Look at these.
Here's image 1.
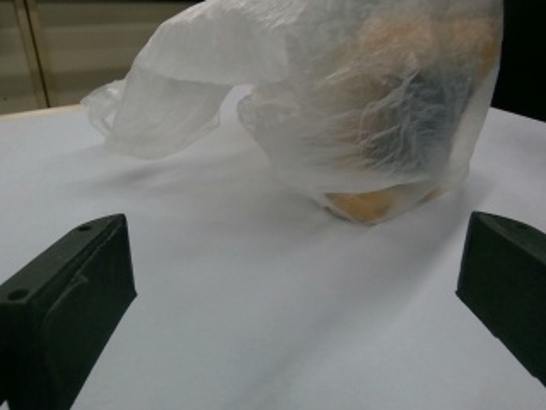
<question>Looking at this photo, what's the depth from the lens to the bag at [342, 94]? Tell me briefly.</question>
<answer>Looks like 17.0 centimeters.</answer>
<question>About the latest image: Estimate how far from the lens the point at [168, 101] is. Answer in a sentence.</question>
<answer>It's about 24.1 centimeters away.</answer>
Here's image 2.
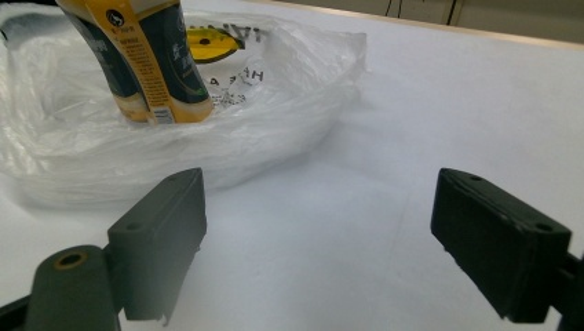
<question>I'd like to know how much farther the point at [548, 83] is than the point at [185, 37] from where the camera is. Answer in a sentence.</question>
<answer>The point at [548, 83] sits 6.9 centimeters further back.</answer>
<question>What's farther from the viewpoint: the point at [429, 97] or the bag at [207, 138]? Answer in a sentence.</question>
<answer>The point at [429, 97] is more distant.</answer>
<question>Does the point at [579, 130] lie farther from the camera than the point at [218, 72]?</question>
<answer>no</answer>
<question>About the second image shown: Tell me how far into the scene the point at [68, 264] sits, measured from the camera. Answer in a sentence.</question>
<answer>That's 6.0 centimeters.</answer>
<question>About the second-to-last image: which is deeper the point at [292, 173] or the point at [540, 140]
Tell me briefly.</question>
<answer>The point at [540, 140], by depth.</answer>
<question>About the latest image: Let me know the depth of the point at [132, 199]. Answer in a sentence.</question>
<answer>The depth is 23.1 centimeters.</answer>
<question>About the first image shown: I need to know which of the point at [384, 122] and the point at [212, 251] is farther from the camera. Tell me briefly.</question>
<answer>the point at [212, 251]</answer>
